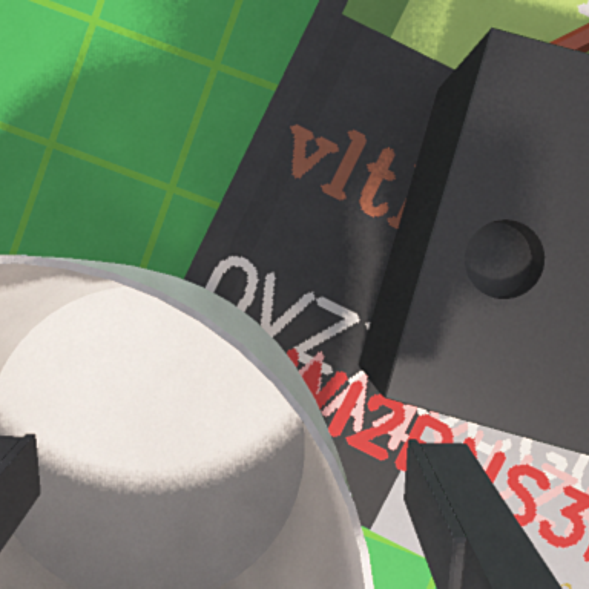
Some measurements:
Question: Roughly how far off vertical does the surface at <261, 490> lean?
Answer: approximately 90°

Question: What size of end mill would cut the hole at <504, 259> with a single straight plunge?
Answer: approximately 2.0 centimeters

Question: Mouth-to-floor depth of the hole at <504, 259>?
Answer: approximately 0.8 centimeters

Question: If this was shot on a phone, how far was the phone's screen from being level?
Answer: approximately 3°

